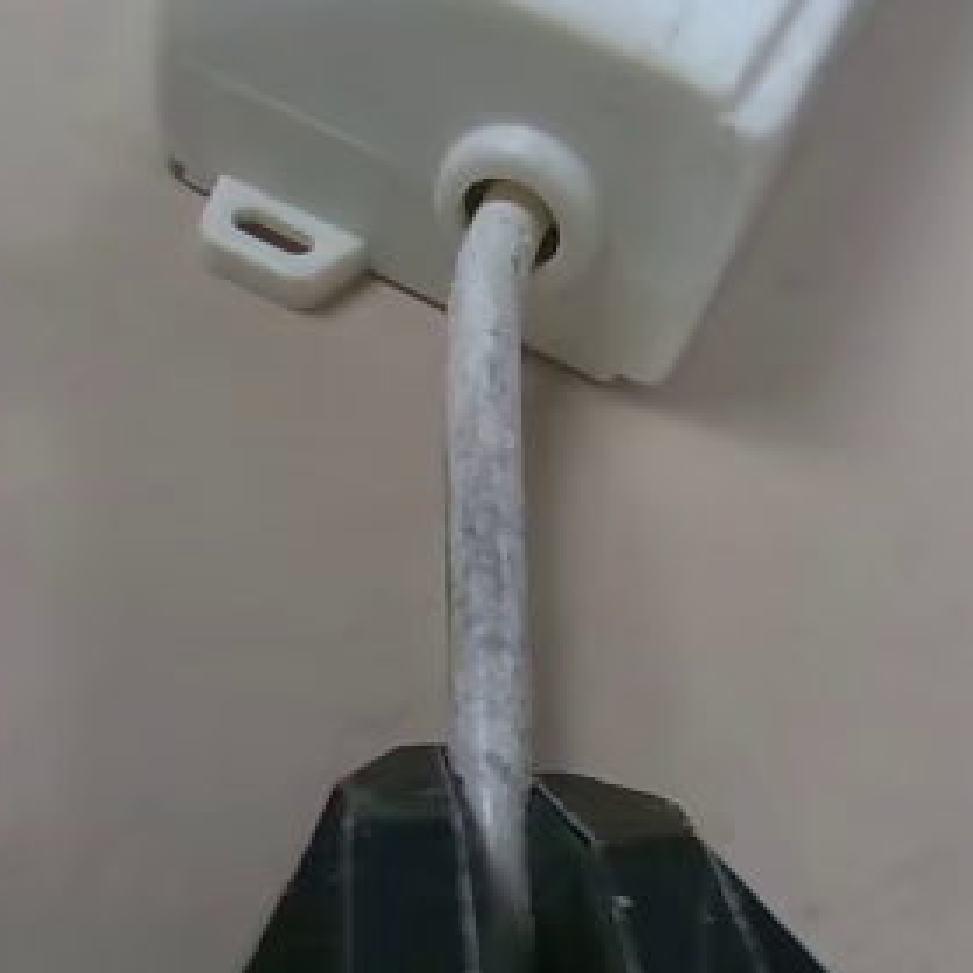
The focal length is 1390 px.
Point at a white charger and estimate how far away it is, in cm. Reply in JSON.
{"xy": [411, 15], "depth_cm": 11.4}
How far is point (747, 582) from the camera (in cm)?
12.9
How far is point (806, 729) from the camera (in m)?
0.123
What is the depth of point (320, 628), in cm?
12.3
